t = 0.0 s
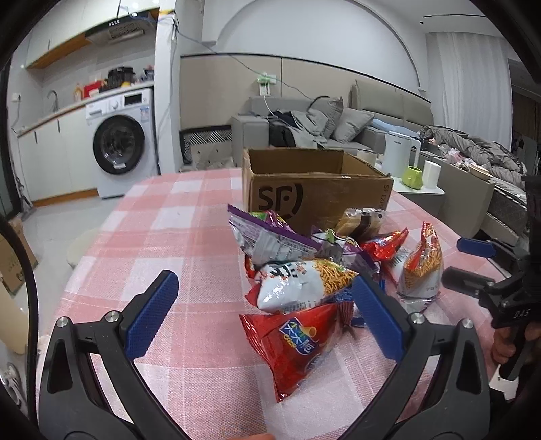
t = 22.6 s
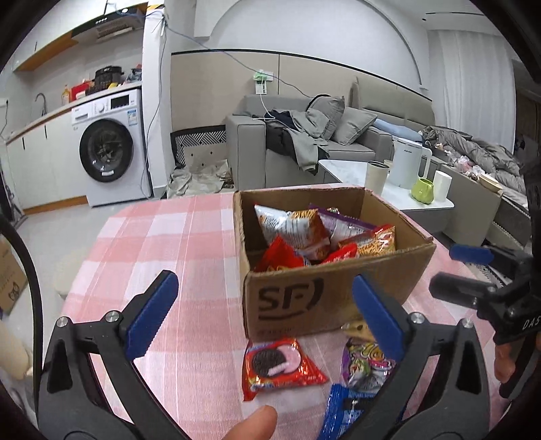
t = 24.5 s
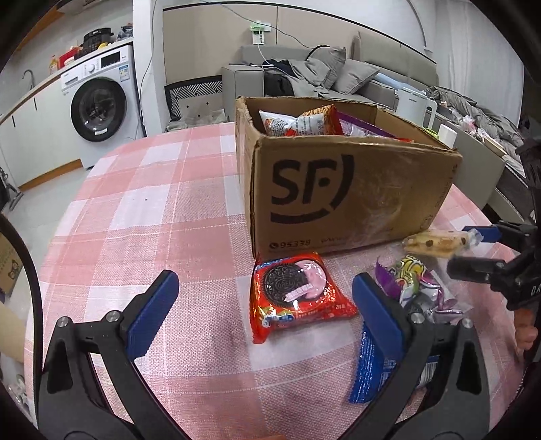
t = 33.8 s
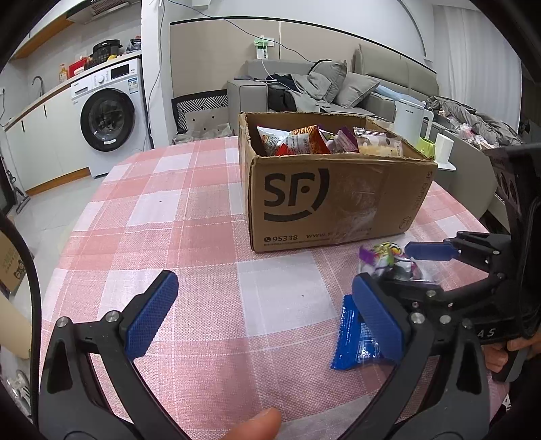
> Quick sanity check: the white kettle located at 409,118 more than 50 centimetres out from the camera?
Yes.
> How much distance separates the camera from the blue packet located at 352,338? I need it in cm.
13.3 centimetres.
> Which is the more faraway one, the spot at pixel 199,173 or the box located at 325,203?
The spot at pixel 199,173.
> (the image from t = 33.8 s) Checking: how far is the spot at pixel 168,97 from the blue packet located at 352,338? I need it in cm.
192.8 centimetres.
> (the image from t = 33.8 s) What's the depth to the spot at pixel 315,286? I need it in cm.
18.8 centimetres.
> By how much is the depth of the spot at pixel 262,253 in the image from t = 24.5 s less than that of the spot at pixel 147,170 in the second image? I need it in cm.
125.0 centimetres.
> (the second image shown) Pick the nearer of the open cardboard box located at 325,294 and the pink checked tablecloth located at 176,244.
The open cardboard box.
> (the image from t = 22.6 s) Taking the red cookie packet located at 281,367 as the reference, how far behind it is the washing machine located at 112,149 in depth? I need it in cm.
112.8 centimetres.
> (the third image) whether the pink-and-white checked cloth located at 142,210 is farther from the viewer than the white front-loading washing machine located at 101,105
No.
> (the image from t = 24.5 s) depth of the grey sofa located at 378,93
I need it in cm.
135.5 centimetres.
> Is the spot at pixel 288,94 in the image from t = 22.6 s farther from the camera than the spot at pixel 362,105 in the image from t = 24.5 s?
Yes.
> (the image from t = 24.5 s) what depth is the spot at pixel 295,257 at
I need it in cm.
15.0 centimetres.
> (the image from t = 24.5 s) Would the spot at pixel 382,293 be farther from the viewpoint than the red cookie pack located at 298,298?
No.
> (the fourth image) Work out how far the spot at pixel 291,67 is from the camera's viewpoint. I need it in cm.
161.7 centimetres.
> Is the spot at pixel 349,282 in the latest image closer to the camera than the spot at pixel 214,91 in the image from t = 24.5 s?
Yes.
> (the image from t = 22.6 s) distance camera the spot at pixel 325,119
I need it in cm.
153.9 centimetres.
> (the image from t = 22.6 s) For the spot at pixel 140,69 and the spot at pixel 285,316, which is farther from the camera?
The spot at pixel 140,69.
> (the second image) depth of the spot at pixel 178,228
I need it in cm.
38.7 centimetres.
